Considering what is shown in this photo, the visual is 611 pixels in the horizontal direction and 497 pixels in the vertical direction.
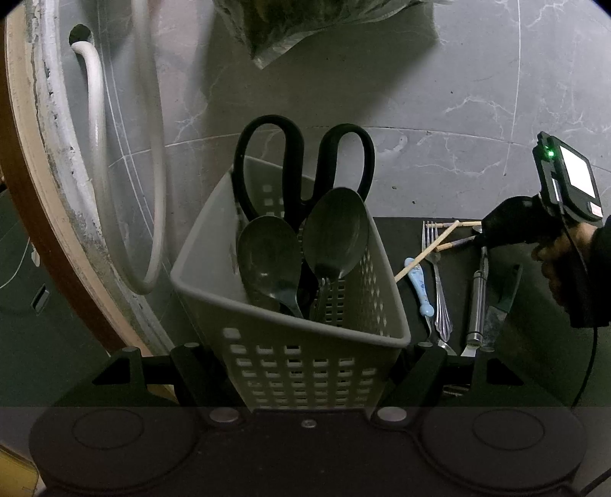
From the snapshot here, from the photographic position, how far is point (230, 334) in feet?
0.315

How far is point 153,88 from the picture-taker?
0.250m

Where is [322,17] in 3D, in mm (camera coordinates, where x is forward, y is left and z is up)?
(170, -11, 200)

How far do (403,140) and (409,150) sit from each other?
18 mm

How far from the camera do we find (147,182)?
1.312 feet

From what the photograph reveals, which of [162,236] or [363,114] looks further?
[162,236]

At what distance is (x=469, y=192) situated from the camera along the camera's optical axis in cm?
38.8

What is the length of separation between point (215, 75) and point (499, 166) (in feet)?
1.414

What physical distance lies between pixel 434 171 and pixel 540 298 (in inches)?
9.16

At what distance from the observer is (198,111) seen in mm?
331

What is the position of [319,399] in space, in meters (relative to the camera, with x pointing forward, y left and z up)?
(0.116, -0.004, -0.061)

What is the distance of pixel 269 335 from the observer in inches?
3.75

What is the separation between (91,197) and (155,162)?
0.113m

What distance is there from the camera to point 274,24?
6.71 inches

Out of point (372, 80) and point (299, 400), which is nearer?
point (299, 400)

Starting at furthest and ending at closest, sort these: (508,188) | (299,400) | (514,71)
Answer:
1. (508,188)
2. (514,71)
3. (299,400)

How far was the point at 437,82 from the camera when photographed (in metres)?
0.291

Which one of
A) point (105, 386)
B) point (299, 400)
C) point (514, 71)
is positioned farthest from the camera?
point (514, 71)

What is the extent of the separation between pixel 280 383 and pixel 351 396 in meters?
0.032

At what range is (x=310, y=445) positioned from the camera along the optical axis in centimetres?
4.8

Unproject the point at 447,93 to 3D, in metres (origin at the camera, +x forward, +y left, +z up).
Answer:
(0.299, -0.184, 0.223)

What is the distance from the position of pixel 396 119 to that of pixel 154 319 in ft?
1.747

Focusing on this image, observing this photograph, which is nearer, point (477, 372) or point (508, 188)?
point (477, 372)
